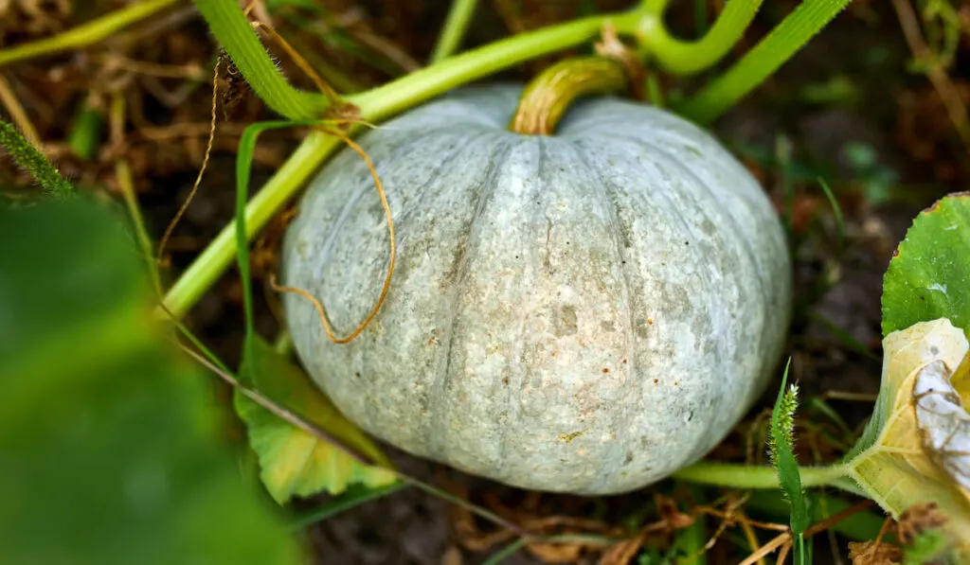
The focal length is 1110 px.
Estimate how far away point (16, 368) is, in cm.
32.2
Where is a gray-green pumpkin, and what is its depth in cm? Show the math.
Location: (543, 291)
Opposite edges: (283, 268), (788, 314)
Size in pixels = sqrt((788 - 283)^2 + (314 - 268)^2) = 507 px
Actual size: about 22.7 cm
Distance from the camera = focal length * actual size / size in pixels = 1110 * 22.7 / 507 = 49.7 cm
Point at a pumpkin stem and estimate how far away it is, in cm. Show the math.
Location: (577, 84)
Opposite edges: (509, 126), (635, 53)
Size in pixels = sqrt((635 - 509)^2 + (126 - 53)^2) = 146 px
Actual size: about 7.6 cm
Distance from the camera = focal length * actual size / size in pixels = 1110 * 7.6 / 146 = 57.8 cm
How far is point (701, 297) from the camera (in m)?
0.495
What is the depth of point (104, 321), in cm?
32.4
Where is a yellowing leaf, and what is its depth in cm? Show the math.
Location: (297, 445)
Opposite edges: (243, 363), (349, 485)
Size in pixels = sqrt((349 - 243)^2 + (485 - 363)^2) = 162 px
Actual size: about 8.0 cm
Distance from the camera = focal length * actual size / size in pixels = 1110 * 8.0 / 162 = 54.8 cm
